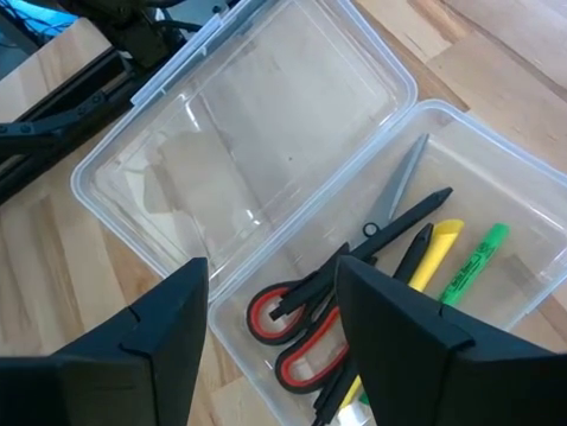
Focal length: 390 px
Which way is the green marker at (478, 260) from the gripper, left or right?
Right
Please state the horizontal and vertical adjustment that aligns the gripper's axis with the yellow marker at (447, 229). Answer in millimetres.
Right 120 mm / down 40 mm
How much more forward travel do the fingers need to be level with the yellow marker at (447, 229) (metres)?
Approx. 0.130 m
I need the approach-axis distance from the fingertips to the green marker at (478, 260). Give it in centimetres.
Approx. 11.3 cm
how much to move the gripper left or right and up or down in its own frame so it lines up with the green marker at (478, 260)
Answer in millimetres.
Right 133 mm / down 53 mm
